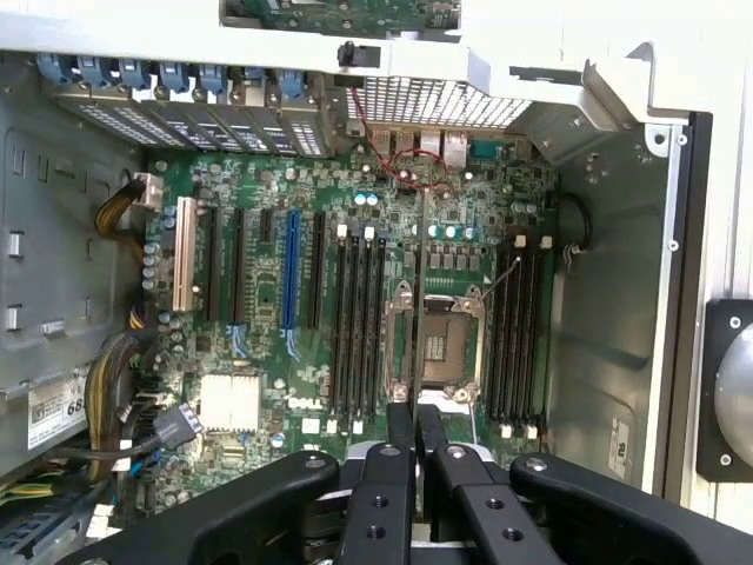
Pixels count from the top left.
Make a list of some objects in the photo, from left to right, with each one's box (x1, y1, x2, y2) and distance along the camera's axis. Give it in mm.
1. black yellow cable bundle: [85, 330, 156, 483]; 284 mm
2. black yellow cable bundle: [94, 179, 146, 260]; 294 mm
3. black yellow cable bundle: [128, 305, 146, 330]; 336 mm
4. green motherboard: [142, 142, 557, 511]; 358 mm
5. black RAM slot: [205, 207, 224, 323]; 356 mm
6. black RAM slot: [231, 210, 249, 324]; 360 mm
7. black RAM slot: [259, 208, 274, 244]; 358 mm
8. blue expansion slot: [281, 210, 301, 331]; 356 mm
9. black RAM slot: [308, 212, 326, 330]; 358 mm
10. black RAM slot: [331, 239, 349, 414]; 365 mm
11. black RAM slot: [345, 237, 362, 414]; 366 mm
12. black RAM slot: [354, 241, 375, 414]; 367 mm
13. black RAM slot: [366, 239, 386, 416]; 366 mm
14. black RAM slot: [487, 246, 512, 420]; 373 mm
15. black RAM slot: [504, 265, 524, 420]; 370 mm
16. black RAM slot: [514, 251, 537, 420]; 373 mm
17. black RAM slot: [525, 252, 542, 420]; 368 mm

